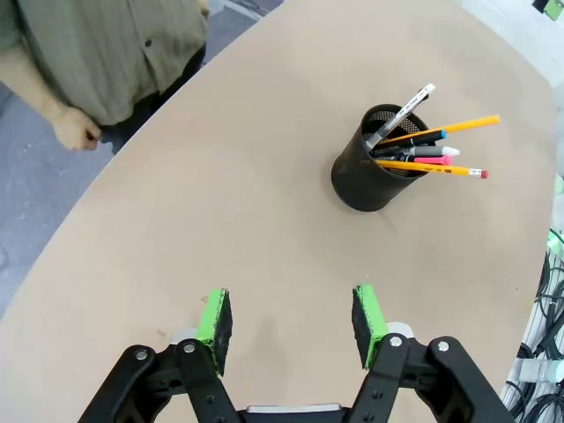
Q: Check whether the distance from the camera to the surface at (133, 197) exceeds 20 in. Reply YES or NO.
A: NO
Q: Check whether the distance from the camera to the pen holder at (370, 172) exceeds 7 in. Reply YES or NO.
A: YES
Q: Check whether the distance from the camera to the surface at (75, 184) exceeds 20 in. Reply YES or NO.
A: YES
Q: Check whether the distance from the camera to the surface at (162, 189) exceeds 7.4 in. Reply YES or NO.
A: YES
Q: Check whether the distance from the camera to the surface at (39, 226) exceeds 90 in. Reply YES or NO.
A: NO
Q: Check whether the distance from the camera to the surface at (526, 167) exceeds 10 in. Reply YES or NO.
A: YES
